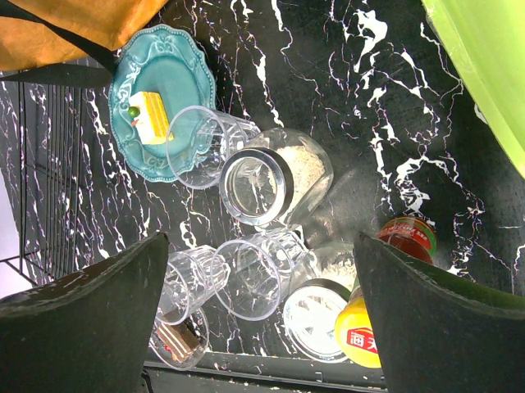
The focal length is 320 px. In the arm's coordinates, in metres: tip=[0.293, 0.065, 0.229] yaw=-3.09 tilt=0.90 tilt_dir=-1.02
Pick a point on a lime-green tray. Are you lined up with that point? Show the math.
Lime-green tray: pixel (480, 32)
Where the gripper would land, going straight down: (372, 198)
Error right in the image ≈ 0.087 m
Error up in the image ≈ 0.144 m
Image right, in the arm's axes = (cos(yaw), sin(yaw)) = (cos(-3.09), sin(-3.09)) = (-0.999, -0.052)
Image up, in the arm's axes = (-sin(yaw), cos(yaw)) = (0.052, -0.999)
Move = error right × image right + error up × image up = 0.087 × (-0.999, -0.052) + 0.144 × (0.052, -0.999) = (-0.079, -0.148) m
New position = tip + move = (0.293, 0.065) + (-0.079, -0.148) = (0.214, -0.083) m
Distance to move = √((-0.079)² + (-0.148)²) = 0.168 m
Lined up (within 0.02 m)? 0.168 ≥ 0.02, so no
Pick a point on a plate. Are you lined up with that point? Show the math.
Plate: pixel (161, 61)
Where the gripper would land, going straight down: (372, 198)
Error right in the image ≈ -0.278 m
Error up in the image ≈ 0.177 m
Image right, in the arm's axes = (cos(yaw), sin(yaw)) = (cos(-3.09), sin(-3.09)) = (-0.999, -0.052)
Image up, in the arm's axes = (-sin(yaw), cos(yaw)) = (0.052, -0.999)
Move = error right × image right + error up × image up = -0.278 × (-0.999, -0.052) + 0.177 × (0.052, -0.999) = (0.287, -0.162) m
New position = tip + move = (0.293, 0.065) + (0.287, -0.162) = (0.580, -0.097) m
Distance to move = √(0.287² + (-0.162)²) = 0.330 m
Lined up (within 0.02 m)? 0.330 ≥ 0.02, so no
